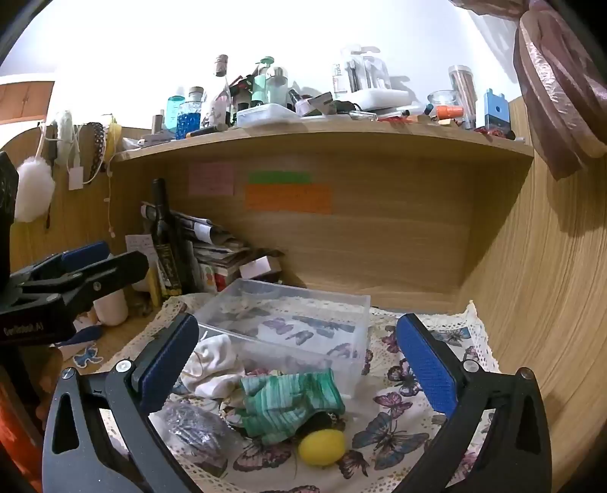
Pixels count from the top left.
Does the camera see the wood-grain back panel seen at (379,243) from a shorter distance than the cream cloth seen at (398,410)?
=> Nope.
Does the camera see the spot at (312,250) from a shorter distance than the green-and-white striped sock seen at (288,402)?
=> Nope.
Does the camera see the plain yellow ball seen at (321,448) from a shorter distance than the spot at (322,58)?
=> Yep.
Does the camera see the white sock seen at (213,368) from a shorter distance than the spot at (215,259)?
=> Yep.
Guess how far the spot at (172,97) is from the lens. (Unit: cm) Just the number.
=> 39.6
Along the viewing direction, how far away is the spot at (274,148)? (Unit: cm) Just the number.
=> 39.5
